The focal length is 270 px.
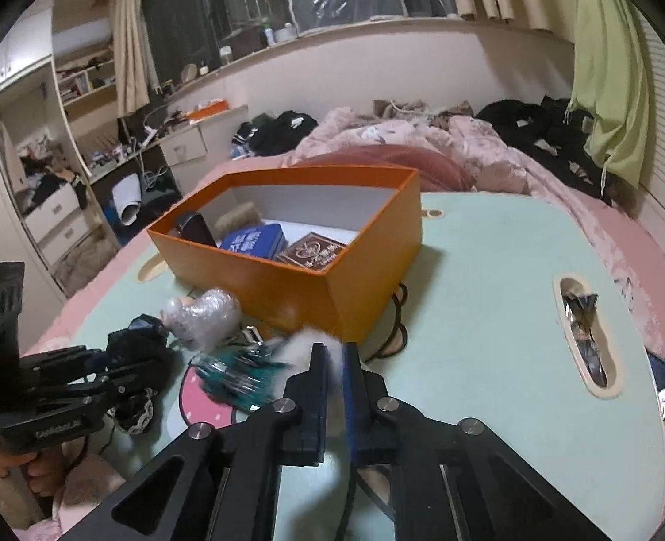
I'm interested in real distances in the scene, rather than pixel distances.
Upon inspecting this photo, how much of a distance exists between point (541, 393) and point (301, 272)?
0.470 ft

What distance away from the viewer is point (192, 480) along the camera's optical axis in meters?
0.04

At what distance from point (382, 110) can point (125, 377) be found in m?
1.27

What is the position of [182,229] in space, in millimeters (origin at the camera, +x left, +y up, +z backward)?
(145, 41, -234)

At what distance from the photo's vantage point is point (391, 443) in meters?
0.06

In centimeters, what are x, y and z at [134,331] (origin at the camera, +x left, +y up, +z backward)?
(14.1, -4.2, -15.3)

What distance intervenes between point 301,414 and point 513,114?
1298mm

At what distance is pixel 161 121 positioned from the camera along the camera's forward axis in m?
1.46

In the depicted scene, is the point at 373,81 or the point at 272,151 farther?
the point at 272,151

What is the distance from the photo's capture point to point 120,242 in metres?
1.47

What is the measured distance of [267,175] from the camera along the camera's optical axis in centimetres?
25.8

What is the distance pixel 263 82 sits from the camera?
4.020 feet

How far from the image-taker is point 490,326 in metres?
0.15

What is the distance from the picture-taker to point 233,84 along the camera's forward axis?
1.28 meters

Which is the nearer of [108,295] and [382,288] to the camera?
[382,288]

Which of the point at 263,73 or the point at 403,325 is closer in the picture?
the point at 403,325

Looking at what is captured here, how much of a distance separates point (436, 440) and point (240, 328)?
154 mm
